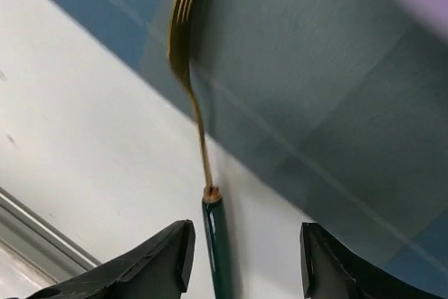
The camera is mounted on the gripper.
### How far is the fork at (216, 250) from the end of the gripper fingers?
37 millimeters

